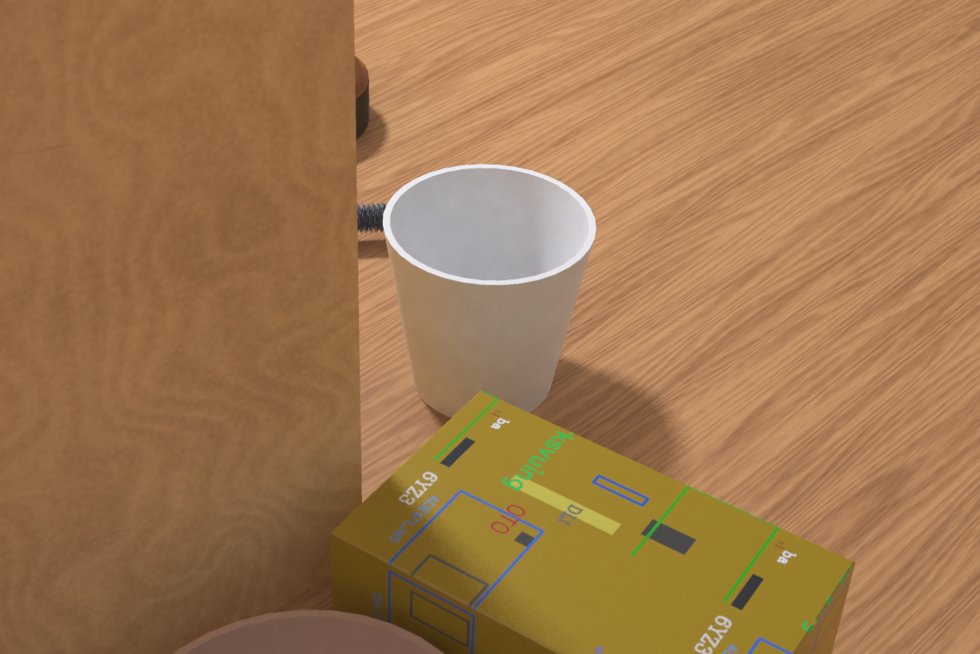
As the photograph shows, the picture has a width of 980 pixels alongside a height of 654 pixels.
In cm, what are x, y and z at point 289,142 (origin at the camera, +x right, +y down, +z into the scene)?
(-6.2, -5.7, 48.5)

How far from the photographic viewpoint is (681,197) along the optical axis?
0.841 meters

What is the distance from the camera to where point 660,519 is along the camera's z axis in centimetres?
56.6

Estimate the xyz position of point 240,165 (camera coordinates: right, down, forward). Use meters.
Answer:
(-0.076, -0.049, 0.477)

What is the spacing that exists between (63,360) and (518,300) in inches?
8.61

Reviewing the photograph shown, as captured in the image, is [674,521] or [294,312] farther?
[674,521]

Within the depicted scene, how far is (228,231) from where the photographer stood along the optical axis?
0.487 meters

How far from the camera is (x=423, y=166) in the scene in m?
0.855

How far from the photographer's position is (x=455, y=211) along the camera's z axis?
703 mm

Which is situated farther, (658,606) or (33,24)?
(658,606)

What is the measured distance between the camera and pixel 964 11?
3.384 feet

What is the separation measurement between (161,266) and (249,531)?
131 millimetres

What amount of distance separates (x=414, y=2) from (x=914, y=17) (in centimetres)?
32.7

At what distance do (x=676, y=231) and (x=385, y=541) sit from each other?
32.1 centimetres

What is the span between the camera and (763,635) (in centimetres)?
52.4

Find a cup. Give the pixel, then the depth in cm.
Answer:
[486, 316], 64.1 cm

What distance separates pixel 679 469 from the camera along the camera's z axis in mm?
672

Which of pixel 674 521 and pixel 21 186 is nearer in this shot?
pixel 21 186
